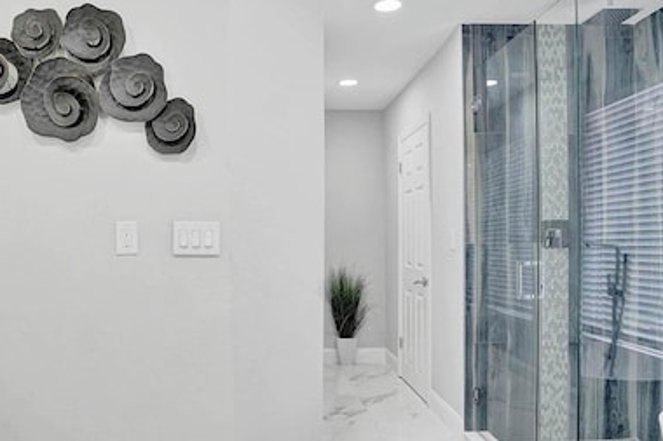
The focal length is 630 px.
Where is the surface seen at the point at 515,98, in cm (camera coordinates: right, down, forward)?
(81, -54, 293)

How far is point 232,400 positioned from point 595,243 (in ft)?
4.87

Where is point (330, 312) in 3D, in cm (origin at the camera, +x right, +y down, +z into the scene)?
(-2, 80, 551)

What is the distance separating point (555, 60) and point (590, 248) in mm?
740

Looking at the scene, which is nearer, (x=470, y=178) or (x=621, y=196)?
(x=621, y=196)

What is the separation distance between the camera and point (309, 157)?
2.68 meters

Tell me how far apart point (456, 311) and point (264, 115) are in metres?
1.82

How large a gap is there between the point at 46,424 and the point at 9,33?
1.46 metres

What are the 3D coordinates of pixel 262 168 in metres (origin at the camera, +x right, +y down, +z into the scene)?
(-0.27, -0.20, 2.45)

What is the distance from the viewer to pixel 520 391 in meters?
2.97

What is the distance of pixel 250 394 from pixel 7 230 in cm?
110

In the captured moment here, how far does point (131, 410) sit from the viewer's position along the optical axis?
226cm

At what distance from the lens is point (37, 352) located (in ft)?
7.34

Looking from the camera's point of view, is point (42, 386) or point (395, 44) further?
point (395, 44)

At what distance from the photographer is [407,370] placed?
482 cm

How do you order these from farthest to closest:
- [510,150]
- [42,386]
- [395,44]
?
[395,44], [510,150], [42,386]

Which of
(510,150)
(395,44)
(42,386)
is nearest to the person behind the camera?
(42,386)

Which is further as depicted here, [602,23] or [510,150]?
[510,150]

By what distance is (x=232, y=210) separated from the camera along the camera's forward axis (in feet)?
7.57

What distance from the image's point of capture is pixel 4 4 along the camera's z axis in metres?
2.24

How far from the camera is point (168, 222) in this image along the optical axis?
7.50 feet

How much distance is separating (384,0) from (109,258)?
6.06 ft

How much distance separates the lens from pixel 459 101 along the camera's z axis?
364cm
